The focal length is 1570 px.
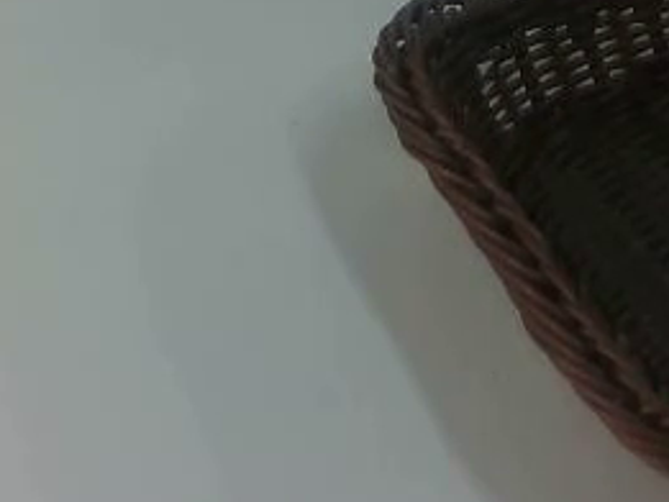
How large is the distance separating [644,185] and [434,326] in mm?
83

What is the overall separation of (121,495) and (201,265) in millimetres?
85

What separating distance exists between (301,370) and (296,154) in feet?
0.289

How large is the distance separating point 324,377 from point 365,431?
23 millimetres

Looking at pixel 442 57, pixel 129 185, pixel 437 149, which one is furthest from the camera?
pixel 129 185

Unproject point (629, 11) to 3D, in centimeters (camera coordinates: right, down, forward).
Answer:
(9.6, -7.8, 51.2)

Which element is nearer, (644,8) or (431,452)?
(431,452)

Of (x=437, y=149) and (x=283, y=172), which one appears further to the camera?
(x=283, y=172)

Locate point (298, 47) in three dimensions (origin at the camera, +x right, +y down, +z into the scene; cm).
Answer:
(-1.3, -7.4, 56.5)

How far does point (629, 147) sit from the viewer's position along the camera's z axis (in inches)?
20.13

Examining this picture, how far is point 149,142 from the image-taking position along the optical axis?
53.7cm

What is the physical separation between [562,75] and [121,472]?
0.625ft

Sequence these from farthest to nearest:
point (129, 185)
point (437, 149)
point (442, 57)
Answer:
point (129, 185), point (442, 57), point (437, 149)

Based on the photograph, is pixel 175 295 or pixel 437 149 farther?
pixel 175 295

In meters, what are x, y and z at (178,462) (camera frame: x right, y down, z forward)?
(-0.045, 0.061, 0.459)

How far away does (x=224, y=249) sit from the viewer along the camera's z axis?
50.7 cm

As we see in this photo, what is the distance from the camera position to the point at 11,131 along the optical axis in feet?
1.781

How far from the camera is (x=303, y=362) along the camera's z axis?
1.571 feet

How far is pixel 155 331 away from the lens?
48.7 cm

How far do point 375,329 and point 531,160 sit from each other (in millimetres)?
77

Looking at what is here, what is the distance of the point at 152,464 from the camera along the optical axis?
45.8 cm

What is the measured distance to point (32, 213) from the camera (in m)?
0.519

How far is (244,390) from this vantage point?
1.552ft
